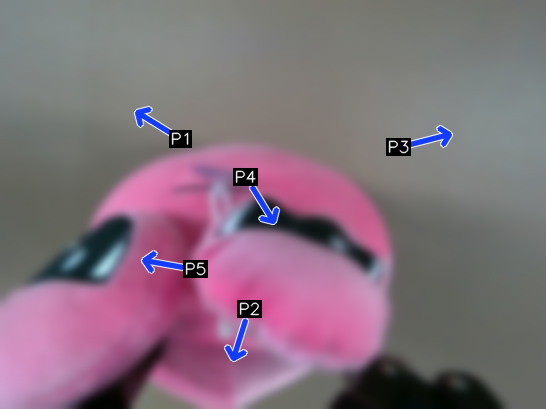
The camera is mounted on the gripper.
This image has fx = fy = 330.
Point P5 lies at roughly 0.128 m from the camera.
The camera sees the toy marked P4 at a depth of 0.139 m.
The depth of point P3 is 0.251 m.
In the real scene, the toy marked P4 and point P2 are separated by 0.077 m, point to point.
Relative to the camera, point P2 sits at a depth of 0.165 m.
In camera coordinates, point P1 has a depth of 0.251 m.
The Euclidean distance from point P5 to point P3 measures 0.234 m.
